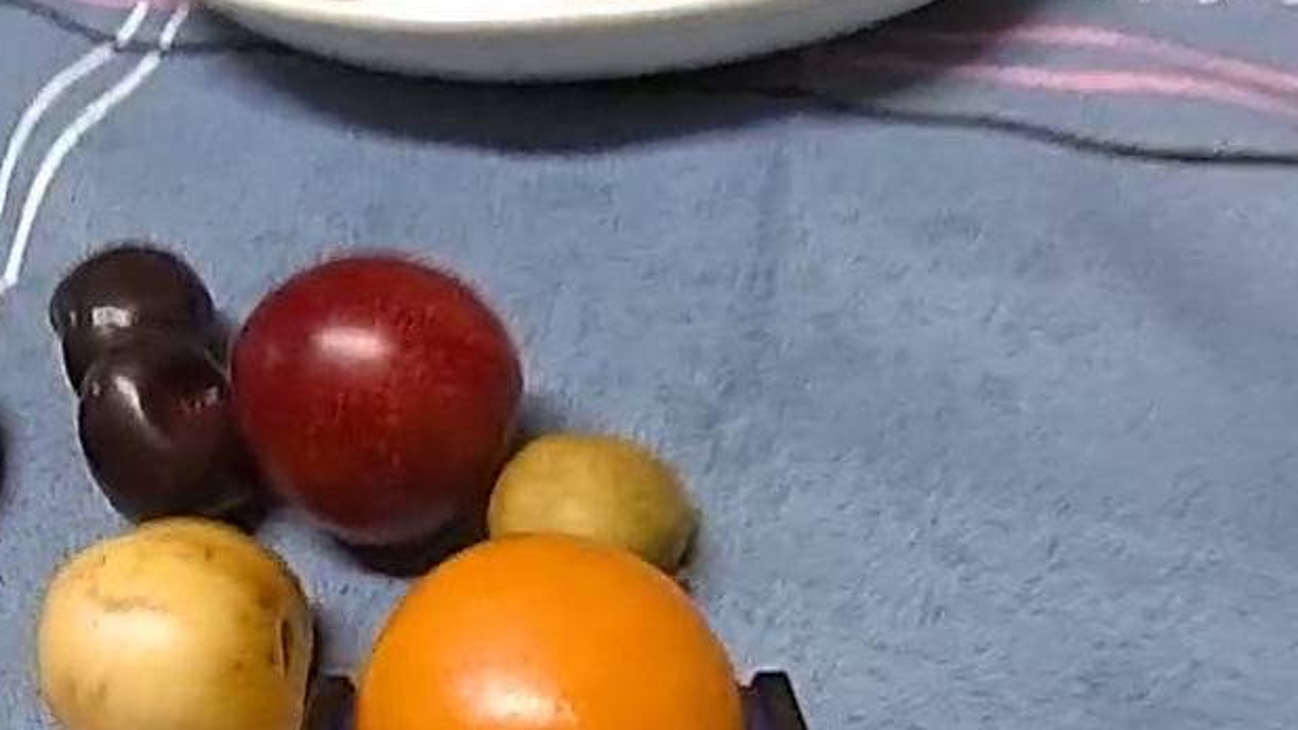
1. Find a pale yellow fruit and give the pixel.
x=177, y=661
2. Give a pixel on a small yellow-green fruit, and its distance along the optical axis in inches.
x=594, y=495, 6.7 inches
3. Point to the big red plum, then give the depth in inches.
x=375, y=398, 6.7 inches
